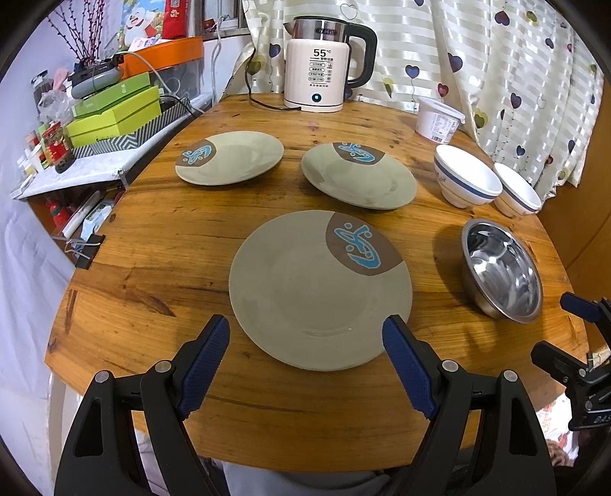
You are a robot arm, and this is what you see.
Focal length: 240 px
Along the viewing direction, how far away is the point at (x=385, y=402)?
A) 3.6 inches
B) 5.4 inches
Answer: B) 5.4 inches
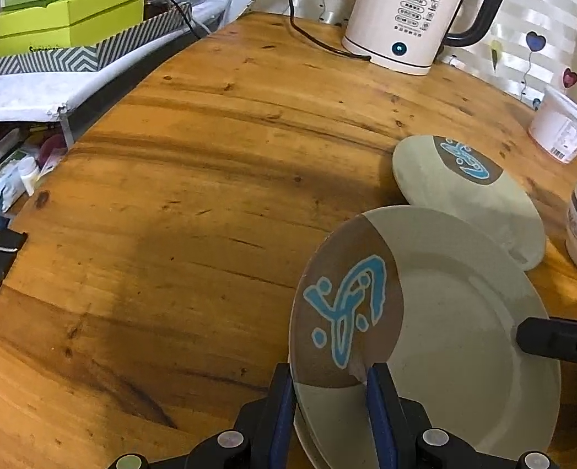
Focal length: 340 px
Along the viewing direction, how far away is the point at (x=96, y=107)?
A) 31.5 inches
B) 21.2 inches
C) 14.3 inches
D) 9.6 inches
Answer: C) 14.3 inches
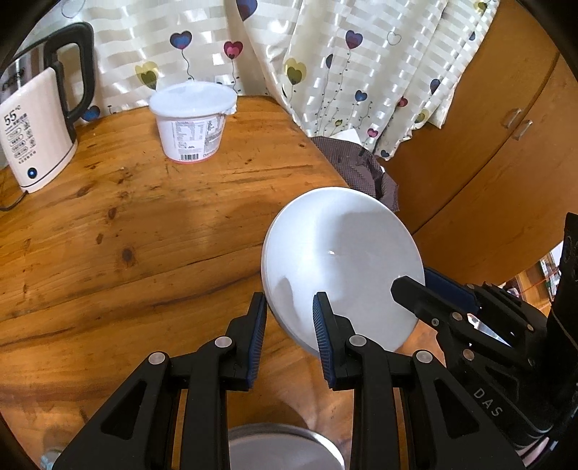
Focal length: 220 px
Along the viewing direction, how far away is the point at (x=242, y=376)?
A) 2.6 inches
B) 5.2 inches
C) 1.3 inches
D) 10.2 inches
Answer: A) 2.6 inches
